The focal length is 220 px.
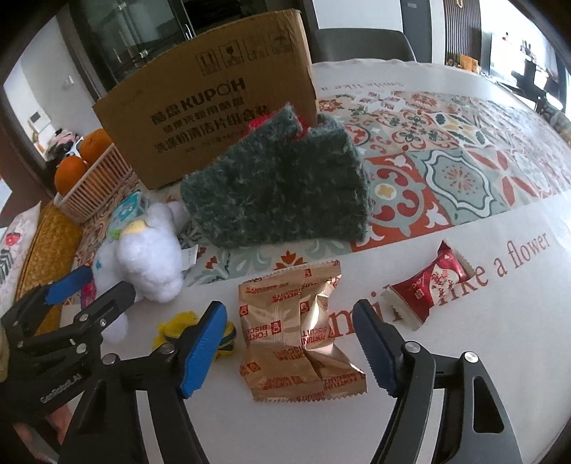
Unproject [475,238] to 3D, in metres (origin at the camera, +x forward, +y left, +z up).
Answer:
(0.132, -0.154, 0.006)

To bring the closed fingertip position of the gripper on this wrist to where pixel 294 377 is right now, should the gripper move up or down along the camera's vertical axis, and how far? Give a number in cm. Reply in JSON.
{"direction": "down", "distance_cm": 3.1}

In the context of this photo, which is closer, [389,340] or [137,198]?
[389,340]

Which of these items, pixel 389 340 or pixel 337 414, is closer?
pixel 389 340

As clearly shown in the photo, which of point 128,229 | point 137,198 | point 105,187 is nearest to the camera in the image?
point 128,229

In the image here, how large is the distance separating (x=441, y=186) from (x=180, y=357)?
23.0 centimetres

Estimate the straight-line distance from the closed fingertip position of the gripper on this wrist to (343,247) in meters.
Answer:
0.059

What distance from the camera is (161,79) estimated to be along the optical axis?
13.4cm

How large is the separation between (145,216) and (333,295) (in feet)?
0.473

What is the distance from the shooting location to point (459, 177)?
0.546ft

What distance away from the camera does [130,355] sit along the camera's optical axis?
5.59 inches

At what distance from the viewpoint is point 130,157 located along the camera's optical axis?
197mm

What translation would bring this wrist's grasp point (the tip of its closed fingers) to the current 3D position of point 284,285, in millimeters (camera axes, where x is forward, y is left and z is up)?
(0, 4, 13)

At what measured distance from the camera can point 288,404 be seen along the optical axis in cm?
10.9

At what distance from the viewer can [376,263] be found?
145 mm

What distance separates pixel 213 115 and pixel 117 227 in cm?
16.1

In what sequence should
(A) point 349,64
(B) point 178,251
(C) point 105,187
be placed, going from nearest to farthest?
(B) point 178,251 < (C) point 105,187 < (A) point 349,64

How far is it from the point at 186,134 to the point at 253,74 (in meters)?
0.094

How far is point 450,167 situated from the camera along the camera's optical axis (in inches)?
6.90

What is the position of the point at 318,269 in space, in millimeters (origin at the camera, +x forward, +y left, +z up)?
(136, -19, -15)

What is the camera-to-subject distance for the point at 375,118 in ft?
0.793

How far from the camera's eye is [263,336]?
0.104 meters

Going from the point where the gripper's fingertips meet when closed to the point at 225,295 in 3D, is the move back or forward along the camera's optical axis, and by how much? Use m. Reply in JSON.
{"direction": "forward", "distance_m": 0.027}

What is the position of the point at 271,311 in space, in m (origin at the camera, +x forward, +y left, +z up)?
(0.111, 0.009, -0.034)

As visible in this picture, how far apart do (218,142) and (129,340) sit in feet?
0.718

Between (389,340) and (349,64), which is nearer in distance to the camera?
(389,340)

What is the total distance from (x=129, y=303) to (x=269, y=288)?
0.100m
